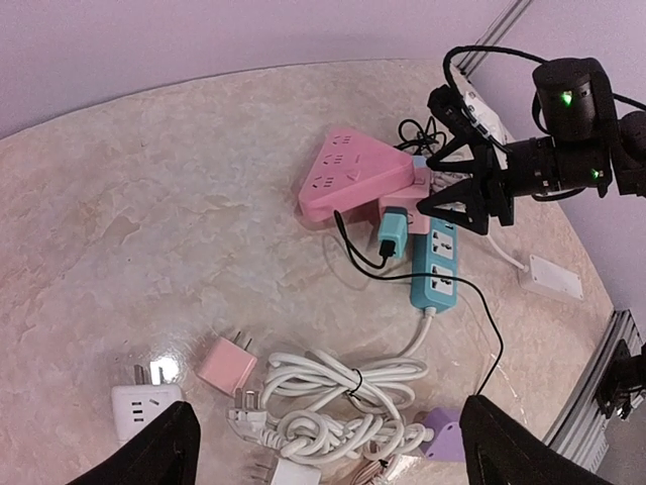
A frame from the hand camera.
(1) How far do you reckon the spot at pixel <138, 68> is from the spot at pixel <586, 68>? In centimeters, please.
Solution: 49.3
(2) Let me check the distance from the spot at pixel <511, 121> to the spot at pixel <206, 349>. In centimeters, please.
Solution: 84.0
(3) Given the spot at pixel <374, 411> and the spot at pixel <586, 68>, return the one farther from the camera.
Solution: spot at pixel <374, 411>
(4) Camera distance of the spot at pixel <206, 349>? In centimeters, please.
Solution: 31.6
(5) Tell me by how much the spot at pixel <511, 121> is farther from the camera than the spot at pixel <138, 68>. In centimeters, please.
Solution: 39.3
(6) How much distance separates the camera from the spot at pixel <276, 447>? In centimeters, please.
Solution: 25.1
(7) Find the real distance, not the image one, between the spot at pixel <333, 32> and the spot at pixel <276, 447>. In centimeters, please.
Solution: 56.8
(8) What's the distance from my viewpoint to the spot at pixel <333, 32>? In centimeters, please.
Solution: 51.0
